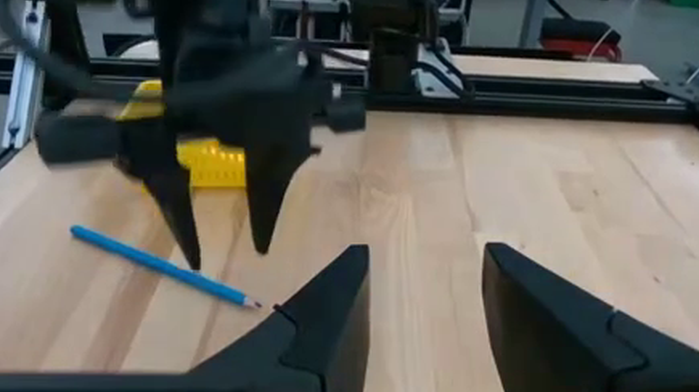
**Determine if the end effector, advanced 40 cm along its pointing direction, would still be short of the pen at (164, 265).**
No.

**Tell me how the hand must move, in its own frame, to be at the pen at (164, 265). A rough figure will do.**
Left 16 cm, down 13 cm and forward 23 cm.

